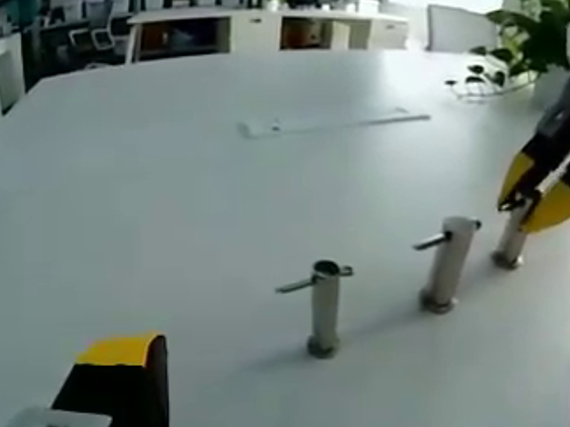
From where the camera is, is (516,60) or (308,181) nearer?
(308,181)

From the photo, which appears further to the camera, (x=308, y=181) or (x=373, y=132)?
(x=373, y=132)

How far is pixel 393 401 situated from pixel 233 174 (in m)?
0.273

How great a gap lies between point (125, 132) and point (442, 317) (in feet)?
1.481

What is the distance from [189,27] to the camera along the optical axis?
168.57 inches

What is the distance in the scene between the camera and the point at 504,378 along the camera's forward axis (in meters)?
0.176

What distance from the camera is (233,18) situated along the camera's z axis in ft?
8.295

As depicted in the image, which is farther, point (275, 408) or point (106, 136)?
point (106, 136)

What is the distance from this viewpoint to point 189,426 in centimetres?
16.6

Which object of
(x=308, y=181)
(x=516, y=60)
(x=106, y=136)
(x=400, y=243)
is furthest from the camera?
(x=516, y=60)

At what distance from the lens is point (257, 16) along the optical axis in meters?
2.571

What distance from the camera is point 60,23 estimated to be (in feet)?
12.649

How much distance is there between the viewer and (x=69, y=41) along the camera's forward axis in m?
3.809

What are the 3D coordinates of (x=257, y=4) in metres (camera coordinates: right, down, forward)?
(-0.326, -1.892, 3.046)

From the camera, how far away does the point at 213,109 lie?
1.833 ft

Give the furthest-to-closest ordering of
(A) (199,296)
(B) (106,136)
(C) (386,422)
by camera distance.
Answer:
(B) (106,136) → (A) (199,296) → (C) (386,422)

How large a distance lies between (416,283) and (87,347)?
22.7cm

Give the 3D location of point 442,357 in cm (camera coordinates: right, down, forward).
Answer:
(8.9, 8.8, 19.6)

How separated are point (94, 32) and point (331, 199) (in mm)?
4727

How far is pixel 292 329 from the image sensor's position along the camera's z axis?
221 mm

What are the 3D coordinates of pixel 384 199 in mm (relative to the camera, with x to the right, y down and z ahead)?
(94, -13, 344)

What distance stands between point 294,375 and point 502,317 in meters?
0.144

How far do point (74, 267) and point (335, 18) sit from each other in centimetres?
351.0
